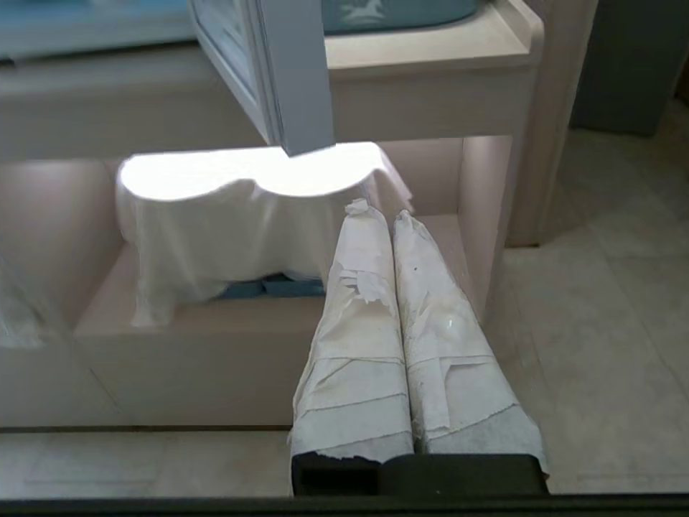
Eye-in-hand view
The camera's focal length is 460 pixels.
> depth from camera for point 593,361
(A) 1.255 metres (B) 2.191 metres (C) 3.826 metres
(A)
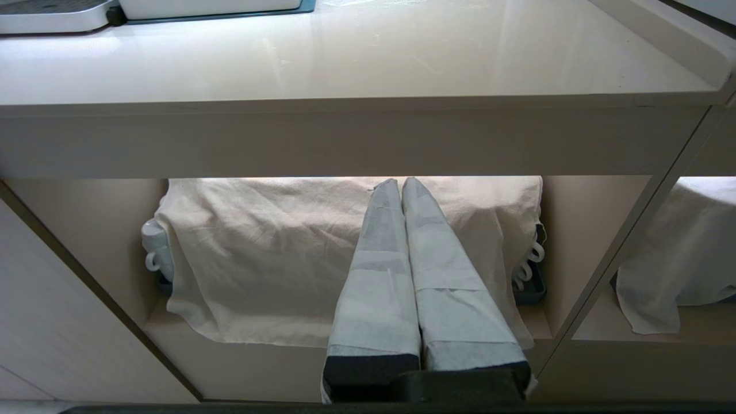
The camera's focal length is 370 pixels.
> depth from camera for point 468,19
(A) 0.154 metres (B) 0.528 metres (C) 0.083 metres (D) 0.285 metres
(B)
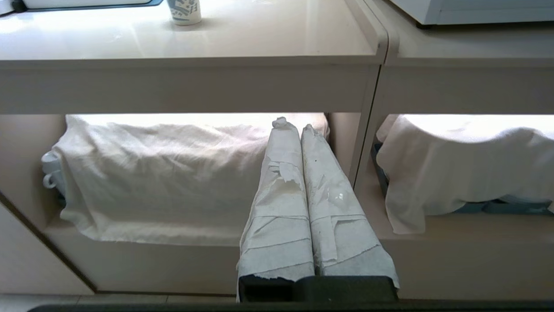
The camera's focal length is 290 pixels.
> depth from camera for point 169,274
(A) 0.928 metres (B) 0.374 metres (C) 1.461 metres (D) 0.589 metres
(A)
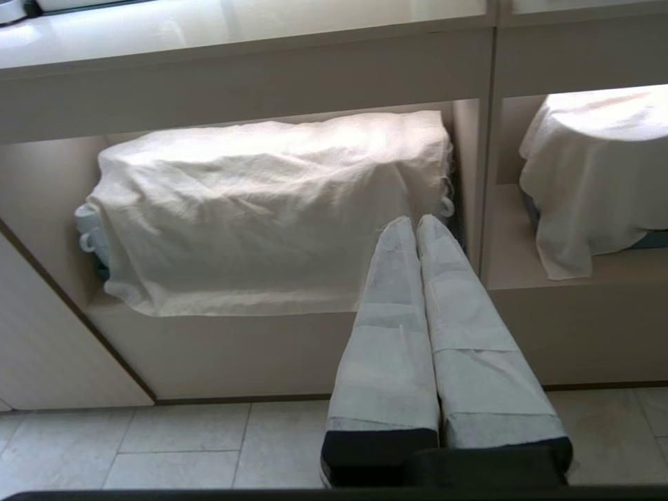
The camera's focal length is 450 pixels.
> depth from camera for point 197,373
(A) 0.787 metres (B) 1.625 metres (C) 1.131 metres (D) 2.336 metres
(C)
